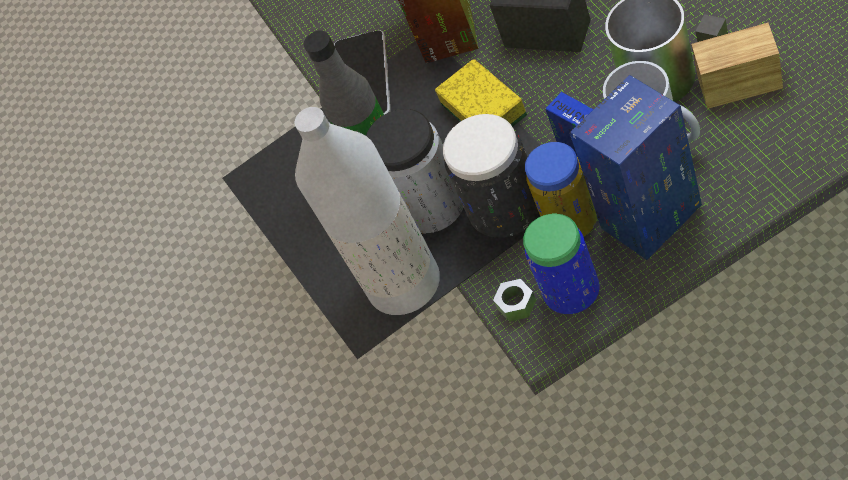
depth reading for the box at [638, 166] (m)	1.4
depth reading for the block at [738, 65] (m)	1.5
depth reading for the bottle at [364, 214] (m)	1.4
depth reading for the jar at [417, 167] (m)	1.5
